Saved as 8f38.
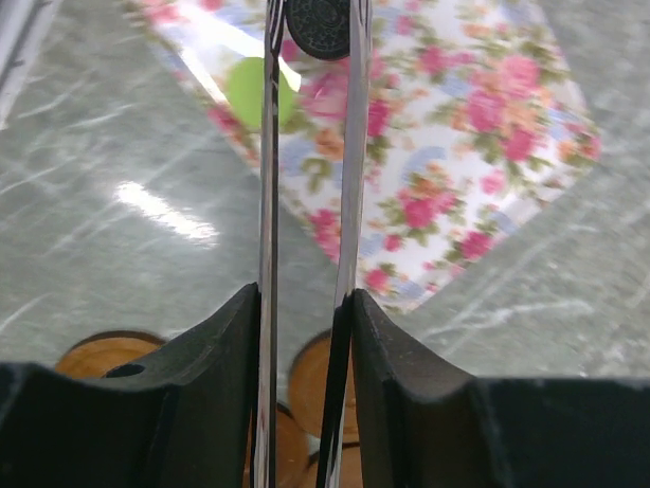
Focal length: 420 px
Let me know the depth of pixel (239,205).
30 cm.
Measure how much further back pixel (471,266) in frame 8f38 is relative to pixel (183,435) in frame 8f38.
28 cm.
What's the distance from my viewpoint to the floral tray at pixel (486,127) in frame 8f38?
31 cm.
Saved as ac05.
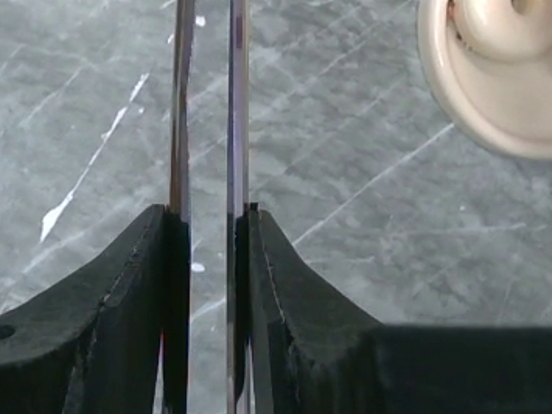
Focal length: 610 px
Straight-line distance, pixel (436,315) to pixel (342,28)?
19 cm.
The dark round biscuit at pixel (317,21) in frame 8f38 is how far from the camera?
15 cm.
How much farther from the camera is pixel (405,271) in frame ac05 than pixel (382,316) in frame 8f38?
28 cm.
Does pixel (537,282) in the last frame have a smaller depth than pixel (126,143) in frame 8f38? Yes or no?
No.
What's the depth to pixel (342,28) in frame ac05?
36 cm.
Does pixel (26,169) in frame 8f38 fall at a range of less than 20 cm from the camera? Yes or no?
No.
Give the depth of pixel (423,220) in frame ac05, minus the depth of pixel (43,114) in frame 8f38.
14 cm.
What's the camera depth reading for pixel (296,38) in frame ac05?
36 cm.
